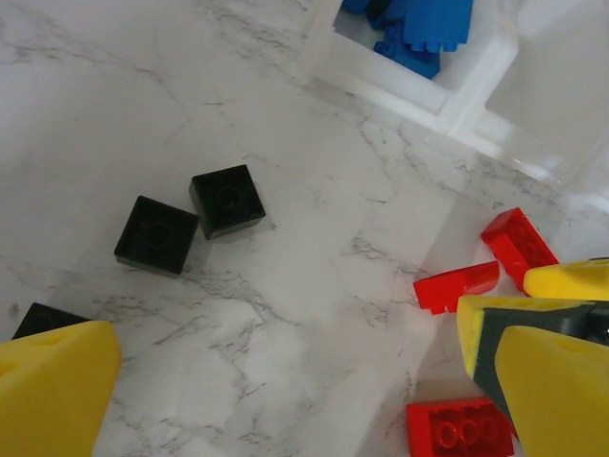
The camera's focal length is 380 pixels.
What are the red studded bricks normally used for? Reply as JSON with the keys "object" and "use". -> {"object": "red studded bricks", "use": "building toy models by snapping them together"}
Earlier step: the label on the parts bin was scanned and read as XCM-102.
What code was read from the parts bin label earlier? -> The code read from the parts bin label was XCM-102.
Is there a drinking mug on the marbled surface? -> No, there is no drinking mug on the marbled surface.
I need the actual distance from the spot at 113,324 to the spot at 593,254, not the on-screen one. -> 40.2 cm
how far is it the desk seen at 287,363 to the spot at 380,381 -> 6.3 cm
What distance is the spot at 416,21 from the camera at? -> 25.6 cm
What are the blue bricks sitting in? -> The blue bricks are in a white plastic container.
